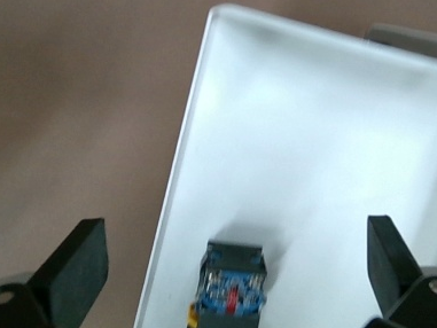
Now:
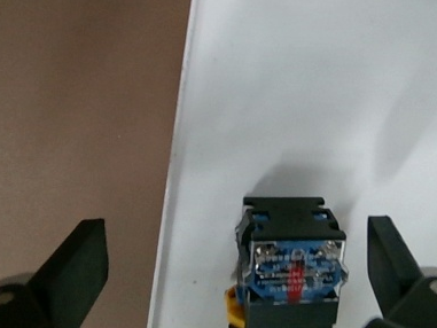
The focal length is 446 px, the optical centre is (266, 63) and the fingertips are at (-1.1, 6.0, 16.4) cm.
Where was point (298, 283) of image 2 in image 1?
[234, 301]
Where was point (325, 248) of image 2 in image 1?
[254, 278]
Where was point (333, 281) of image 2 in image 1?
[257, 302]
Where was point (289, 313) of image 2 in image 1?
[226, 322]
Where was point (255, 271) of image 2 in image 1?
[206, 289]
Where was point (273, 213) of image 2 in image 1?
[224, 252]
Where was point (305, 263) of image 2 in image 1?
[239, 287]
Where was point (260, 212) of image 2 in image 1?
[216, 251]
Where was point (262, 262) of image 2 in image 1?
[211, 283]
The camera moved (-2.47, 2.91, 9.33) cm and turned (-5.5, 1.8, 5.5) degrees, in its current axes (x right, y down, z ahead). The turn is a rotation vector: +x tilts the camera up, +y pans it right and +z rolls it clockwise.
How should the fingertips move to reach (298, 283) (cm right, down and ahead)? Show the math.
In image 1: (234, 301)
Lens distortion: small
Without the rotation = (234, 301) rotated by (5.5, -1.8, -5.5) degrees = (242, 251)
Shift in x = 242 - 298 = -56 px
Pixels from centre = 242 - 266 = -24 px
Depth = (focal length * move right - pixels from centre * move ahead) / shift = (446 * (-2.47) - (-24) * 9.33) / (-56) = (-1101.62 - (-223.92)) / (-56) = -877.7 / (-56) = 15.7 cm
Right of the camera = (x - centre x) * depth / focal length = (298 - 266) * 15.7 / 446 = 1.1 cm
Down from the camera = (y - centre y) * depth / focal length = (283 - 63) * 15.7 / 446 = 7.7 cm
From the fingertips = (right, down, depth) - fingertips = (1.1, 7.7, 15.7) - (-1.1, 6.0, 16.4) = (2.2, 1.7, -0.7) cm
Between the fingers? maybe
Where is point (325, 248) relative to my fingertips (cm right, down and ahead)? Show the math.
In image 1: (254, 278)
Lens distortion: small
Without the rotation = (254, 278) rotated by (5.5, -1.8, -5.5) degrees = (259, 228)
Shift in x = 259 - 325 = -66 px
Pixels from centre = 259 - 266 = -7 px
Depth = (focal length * move right - pixels from centre * move ahead) / shift = (446 * (-2.47) - (-7) * 9.33) / (-66) = (-1101.62 - (-65.31)) / (-66) = -1036.31 / (-66) = 15.7 cm
Right of the camera = (x - centre x) * depth / focal length = (325 - 266) * 15.7 / 446 = 2.1 cm
Down from the camera = (y - centre y) * depth / focal length = (248 - 63) * 15.7 / 446 = 6.5 cm
From the fingertips = (right, down, depth) - fingertips = (2.1, 6.5, 15.7) - (-1.1, 6.0, 16.4) = (3.2, 0.5, -0.7) cm
Between the fingers? maybe
